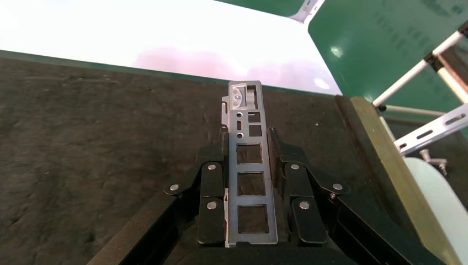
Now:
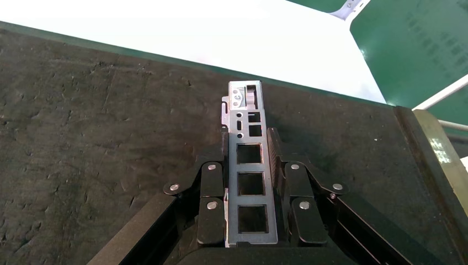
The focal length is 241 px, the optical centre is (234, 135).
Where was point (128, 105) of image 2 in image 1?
[97, 110]
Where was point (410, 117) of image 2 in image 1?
[347, 103]
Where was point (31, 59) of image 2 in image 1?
[8, 78]
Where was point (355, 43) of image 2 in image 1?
[312, 43]
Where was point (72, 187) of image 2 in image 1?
[52, 178]
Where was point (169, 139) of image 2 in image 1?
[133, 135]
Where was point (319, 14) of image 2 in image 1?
[277, 18]
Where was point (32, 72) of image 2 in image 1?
[10, 88]
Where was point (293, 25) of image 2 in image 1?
[253, 31]
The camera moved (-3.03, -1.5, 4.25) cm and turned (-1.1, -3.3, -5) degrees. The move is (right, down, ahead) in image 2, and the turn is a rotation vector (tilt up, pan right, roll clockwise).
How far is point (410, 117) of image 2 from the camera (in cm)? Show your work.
In image 1: (347, 103)
Lens distortion: small
Corrected for the turn = (347, 103) rotated by (1.1, 3.3, 5) degrees = (367, 108)
Parallax in x = 367 - 410 = -43 px
Pixels from centre = 367 - 234 = 133 px
Depth = (focal length × move right - pixels from centre × move ahead) / parallax = (241 × (-3.03) - 133 × 4.25) / (-43) = (-730.23 - 565.25) / (-43) = -1295.48 / (-43) = 30.1 cm
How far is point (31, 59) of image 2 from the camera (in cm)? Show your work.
In image 1: (8, 78)
Lens distortion: small
Corrected for the turn = (8, 78) rotated by (1.1, 3.3, 5) degrees = (37, 58)
Parallax in x = 37 - 31 = 6 px, too small to triangulate
Depth ≈ 17.7 cm
